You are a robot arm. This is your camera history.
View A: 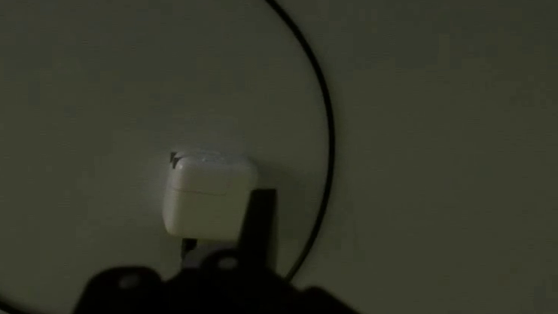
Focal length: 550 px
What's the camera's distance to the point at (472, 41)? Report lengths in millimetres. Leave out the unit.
353
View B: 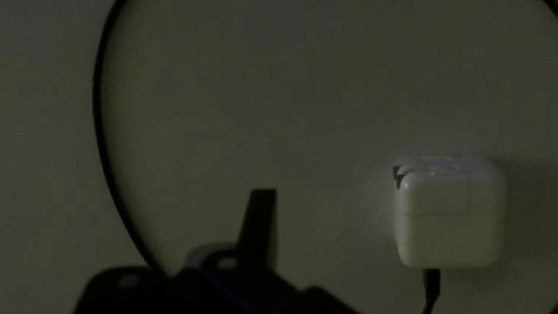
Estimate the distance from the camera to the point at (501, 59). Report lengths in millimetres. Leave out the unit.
238
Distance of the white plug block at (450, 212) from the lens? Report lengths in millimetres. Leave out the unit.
230
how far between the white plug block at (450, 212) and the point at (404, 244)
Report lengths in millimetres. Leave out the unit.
25
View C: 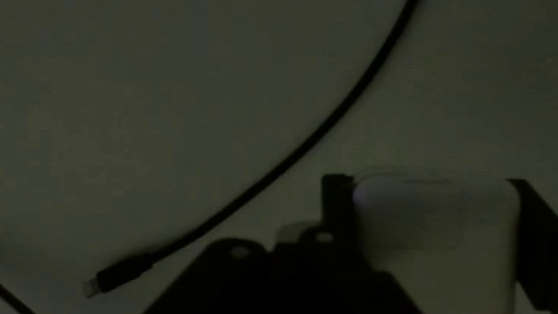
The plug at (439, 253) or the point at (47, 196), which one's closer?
plug at (439, 253)
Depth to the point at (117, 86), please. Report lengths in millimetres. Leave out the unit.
195
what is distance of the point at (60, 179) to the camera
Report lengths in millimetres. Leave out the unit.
204
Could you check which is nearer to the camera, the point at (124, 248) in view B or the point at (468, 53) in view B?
point at (468, 53) in view B
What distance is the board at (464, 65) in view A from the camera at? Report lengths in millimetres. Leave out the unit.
355
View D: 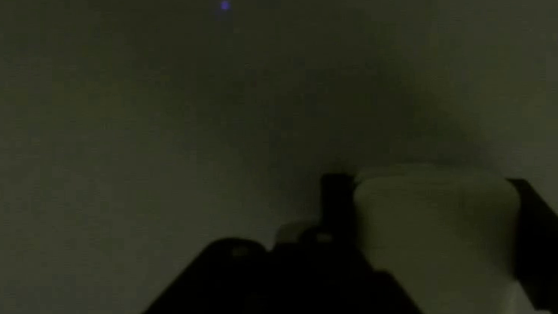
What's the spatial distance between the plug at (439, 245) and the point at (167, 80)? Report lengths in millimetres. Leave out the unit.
91
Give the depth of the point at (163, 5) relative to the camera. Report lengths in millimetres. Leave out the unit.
159
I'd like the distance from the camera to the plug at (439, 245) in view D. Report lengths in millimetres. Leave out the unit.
148
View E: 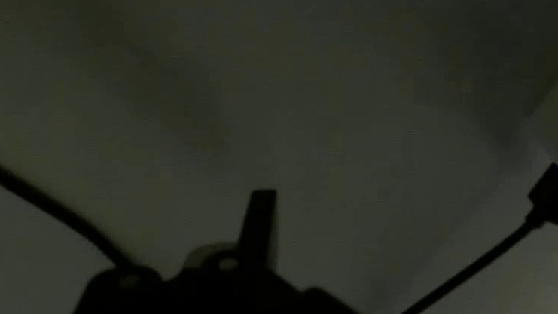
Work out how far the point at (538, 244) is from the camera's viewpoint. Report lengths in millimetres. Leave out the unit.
190
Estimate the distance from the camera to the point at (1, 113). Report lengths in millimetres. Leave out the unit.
159
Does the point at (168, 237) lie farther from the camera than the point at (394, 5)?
Yes.
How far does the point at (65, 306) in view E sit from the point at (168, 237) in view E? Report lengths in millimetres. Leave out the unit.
44
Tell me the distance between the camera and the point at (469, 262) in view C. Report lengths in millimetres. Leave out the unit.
143
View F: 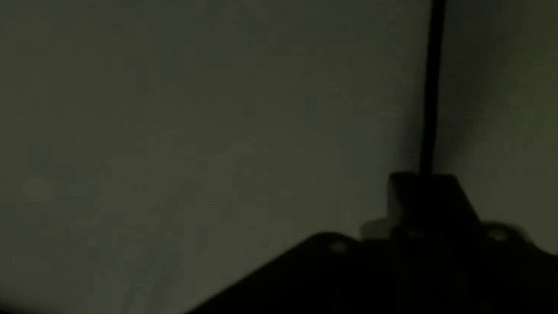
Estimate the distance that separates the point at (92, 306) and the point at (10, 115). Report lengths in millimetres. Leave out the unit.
78
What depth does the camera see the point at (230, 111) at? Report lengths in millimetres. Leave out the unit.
169
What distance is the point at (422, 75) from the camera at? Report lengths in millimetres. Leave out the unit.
158
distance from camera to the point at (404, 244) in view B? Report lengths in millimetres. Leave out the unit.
238
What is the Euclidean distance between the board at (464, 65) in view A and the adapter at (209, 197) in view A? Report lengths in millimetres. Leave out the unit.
187
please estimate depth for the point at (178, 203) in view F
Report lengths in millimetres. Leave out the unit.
187
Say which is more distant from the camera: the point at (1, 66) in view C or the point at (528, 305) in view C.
point at (528, 305) in view C
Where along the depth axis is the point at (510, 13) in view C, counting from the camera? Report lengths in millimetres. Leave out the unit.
193
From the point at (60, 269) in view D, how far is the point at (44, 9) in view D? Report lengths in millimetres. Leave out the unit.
78
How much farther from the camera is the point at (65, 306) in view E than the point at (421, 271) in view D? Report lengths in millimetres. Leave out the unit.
41
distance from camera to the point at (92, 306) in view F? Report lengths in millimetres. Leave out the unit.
213
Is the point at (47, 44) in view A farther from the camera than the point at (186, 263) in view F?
Yes.
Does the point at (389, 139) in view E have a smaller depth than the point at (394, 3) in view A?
Yes.
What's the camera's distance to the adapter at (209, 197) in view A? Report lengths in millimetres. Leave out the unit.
297
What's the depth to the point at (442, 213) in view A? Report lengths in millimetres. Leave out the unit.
376
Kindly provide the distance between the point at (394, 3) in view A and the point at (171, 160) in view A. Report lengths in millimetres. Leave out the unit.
162
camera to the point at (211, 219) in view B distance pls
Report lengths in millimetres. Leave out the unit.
271
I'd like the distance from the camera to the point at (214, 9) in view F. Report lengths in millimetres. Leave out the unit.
154
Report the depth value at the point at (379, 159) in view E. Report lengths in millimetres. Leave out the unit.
170
